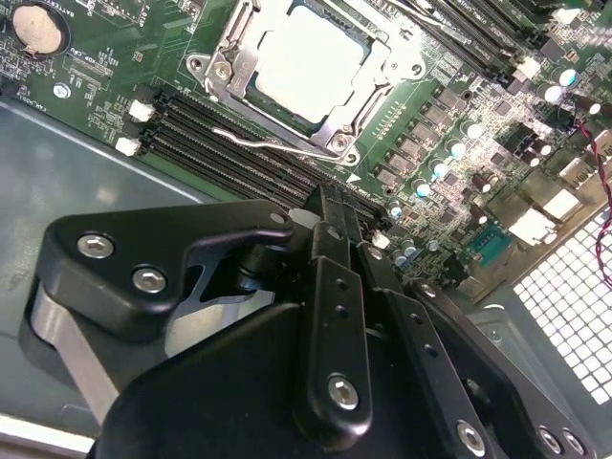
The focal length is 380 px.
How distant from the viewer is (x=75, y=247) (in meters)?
0.068

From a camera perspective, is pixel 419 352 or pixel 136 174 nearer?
pixel 419 352

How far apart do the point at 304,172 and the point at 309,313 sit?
143mm

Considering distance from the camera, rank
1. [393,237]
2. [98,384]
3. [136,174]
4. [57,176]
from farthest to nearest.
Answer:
[393,237] → [136,174] → [57,176] → [98,384]

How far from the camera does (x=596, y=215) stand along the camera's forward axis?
19.7 centimetres

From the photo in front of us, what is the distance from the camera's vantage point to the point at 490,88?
19.6cm

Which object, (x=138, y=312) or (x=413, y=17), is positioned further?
(x=413, y=17)

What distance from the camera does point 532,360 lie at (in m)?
0.189

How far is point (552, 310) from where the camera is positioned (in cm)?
19.6

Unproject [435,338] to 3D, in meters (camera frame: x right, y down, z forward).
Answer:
(0.031, 0.026, 0.088)

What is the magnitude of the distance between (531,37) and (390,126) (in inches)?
2.91

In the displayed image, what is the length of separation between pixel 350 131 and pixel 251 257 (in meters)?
0.122

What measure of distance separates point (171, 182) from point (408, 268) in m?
0.162

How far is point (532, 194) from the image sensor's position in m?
0.213

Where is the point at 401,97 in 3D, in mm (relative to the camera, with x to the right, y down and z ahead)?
(50, -68, 196)

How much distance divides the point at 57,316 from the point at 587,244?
22.9 centimetres

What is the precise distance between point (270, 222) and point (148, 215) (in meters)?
0.034

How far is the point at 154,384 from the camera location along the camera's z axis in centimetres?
5.6

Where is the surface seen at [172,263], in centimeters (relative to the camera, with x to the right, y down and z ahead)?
(-2.6, 0.7, 7.6)

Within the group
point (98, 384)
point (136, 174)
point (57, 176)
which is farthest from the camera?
point (136, 174)

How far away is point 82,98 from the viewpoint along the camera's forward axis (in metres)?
0.191

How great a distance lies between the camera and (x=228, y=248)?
95 mm

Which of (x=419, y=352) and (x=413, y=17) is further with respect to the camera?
(x=413, y=17)
